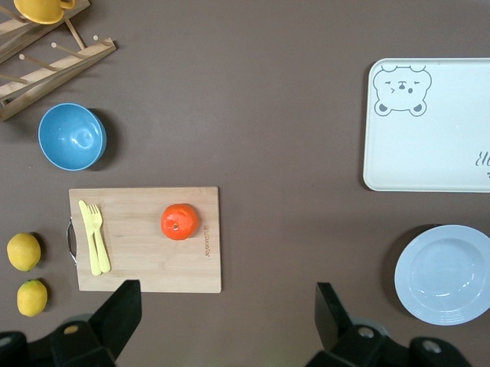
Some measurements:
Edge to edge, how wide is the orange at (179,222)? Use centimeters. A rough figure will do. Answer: It's about 7cm across.
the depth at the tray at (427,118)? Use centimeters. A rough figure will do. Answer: The tray at (427,118) sits about 60cm away.
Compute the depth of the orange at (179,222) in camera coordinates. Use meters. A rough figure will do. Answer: About 0.59m from the camera.
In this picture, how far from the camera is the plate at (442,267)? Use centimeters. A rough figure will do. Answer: Estimated at 64cm.
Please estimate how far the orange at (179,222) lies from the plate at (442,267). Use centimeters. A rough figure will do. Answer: Approximately 57cm.
